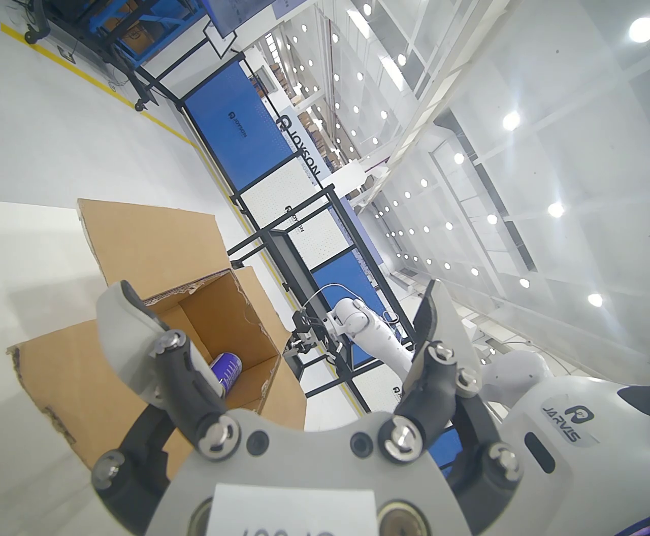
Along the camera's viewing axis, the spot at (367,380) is 3.1 m out.
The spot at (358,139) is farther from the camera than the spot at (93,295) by 5.6 m.
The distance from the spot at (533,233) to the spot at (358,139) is 4.3 m.
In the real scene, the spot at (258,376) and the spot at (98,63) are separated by 3.0 m, point to point.
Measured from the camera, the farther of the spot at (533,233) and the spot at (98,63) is the spot at (533,233).
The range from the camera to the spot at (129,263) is 0.3 m.
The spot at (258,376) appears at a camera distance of 0.5 m.
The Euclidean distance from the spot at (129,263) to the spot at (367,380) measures 3.3 m.
